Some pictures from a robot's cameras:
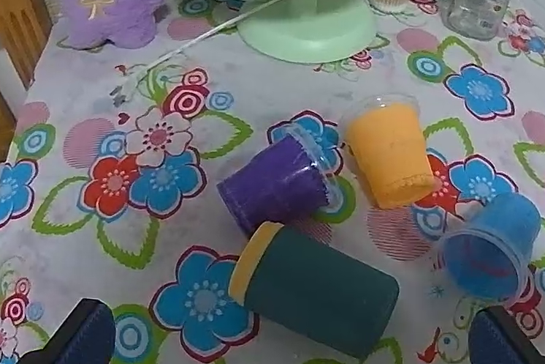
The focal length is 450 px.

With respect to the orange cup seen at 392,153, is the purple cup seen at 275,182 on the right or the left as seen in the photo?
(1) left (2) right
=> 1
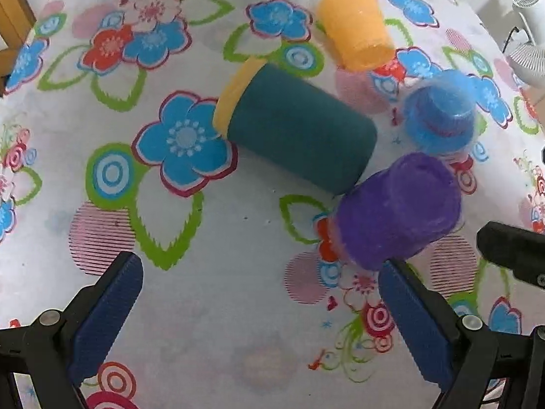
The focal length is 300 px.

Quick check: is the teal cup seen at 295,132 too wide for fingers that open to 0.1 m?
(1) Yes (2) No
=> 2
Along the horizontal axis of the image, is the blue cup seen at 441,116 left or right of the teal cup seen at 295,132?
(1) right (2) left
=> 1
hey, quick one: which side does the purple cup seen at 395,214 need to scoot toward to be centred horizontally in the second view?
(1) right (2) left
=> 2
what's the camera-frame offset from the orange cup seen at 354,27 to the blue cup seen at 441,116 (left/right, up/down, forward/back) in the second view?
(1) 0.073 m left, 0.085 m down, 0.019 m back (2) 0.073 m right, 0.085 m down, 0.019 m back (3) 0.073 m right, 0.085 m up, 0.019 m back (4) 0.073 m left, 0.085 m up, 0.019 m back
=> 2
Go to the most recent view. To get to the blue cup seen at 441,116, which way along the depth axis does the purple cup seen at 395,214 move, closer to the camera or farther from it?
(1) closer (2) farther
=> 2
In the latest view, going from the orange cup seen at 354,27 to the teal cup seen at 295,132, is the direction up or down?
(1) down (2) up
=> 1
